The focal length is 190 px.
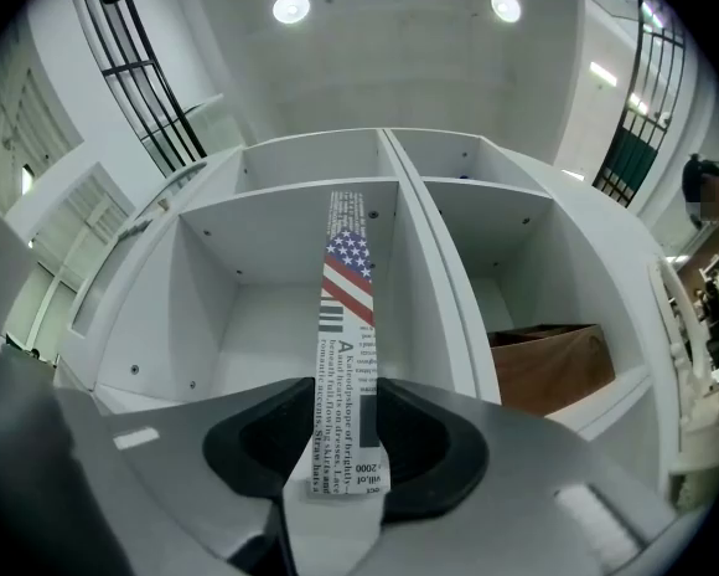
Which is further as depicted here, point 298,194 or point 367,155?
point 367,155

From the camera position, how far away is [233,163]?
0.373 meters

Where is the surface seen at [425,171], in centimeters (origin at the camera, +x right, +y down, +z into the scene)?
(19.6, -33.3, 47.8)

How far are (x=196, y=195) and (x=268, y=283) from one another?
0.257 meters

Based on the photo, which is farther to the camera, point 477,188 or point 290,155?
point 290,155

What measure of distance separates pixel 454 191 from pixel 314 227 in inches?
8.96

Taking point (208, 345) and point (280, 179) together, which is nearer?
point (208, 345)

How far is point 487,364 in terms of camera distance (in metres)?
0.111

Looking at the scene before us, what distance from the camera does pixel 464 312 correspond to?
132 mm

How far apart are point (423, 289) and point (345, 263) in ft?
0.269

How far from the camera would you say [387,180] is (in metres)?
0.237

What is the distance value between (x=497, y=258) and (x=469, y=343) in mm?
348

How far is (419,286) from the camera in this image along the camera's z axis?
18.4cm

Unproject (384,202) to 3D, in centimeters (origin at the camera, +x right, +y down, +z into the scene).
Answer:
(3.9, -12.6, 26.4)

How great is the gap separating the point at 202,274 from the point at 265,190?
0.226 m

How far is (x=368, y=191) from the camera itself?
0.249 metres

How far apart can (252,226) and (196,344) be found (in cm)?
25.7

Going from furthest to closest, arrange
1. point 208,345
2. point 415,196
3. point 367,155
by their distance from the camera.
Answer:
point 367,155
point 208,345
point 415,196

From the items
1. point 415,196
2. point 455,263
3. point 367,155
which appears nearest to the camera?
point 455,263

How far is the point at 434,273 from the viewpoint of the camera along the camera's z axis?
0.501 ft

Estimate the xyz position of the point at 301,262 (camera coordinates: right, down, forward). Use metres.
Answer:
(-0.119, -0.053, 0.374)

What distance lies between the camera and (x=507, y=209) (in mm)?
260

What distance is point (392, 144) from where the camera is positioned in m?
0.317
